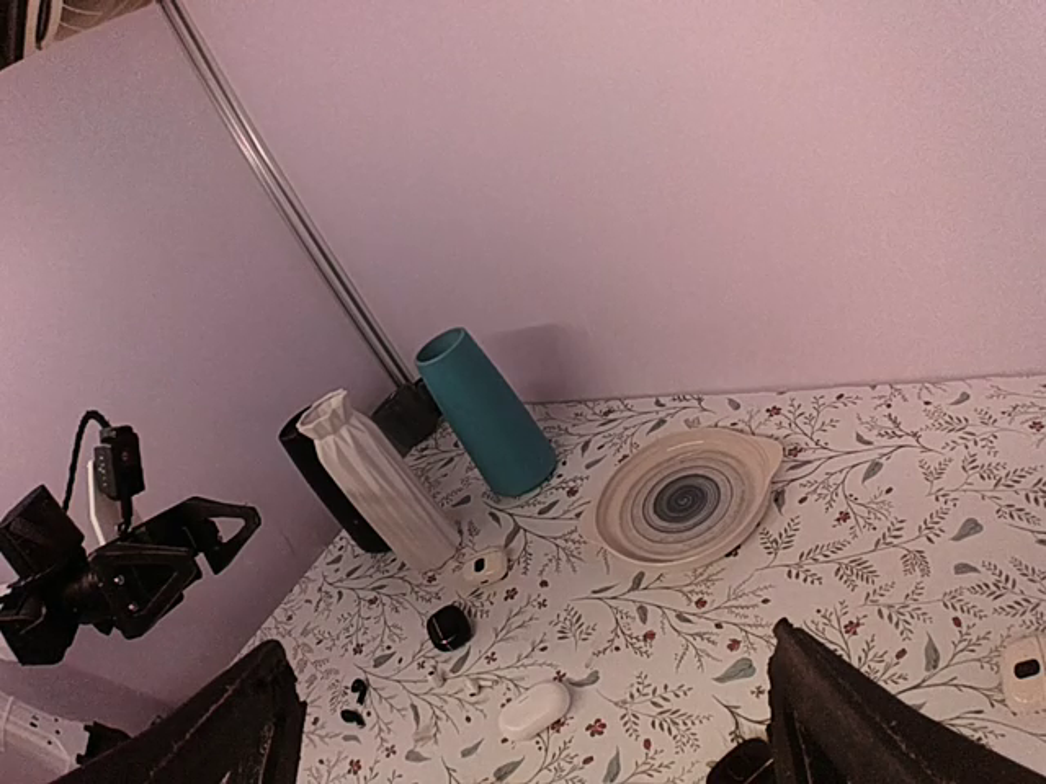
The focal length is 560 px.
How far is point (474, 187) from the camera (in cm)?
66.6
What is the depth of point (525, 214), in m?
0.655
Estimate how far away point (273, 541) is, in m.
0.826
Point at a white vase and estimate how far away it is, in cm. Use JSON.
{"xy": [357, 456], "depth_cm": 58.0}
